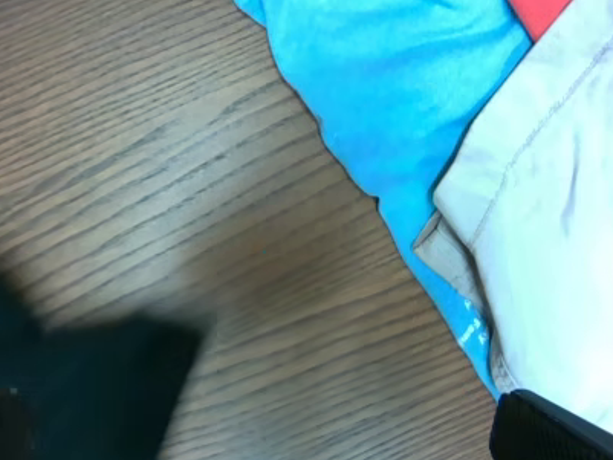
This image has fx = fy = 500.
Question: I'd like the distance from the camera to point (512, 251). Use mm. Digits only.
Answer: 255

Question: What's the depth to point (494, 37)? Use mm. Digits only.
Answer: 254

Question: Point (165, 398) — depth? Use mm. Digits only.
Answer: 263

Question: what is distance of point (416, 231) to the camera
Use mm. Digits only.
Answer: 267

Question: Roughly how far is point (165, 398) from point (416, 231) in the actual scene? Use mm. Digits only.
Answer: 162

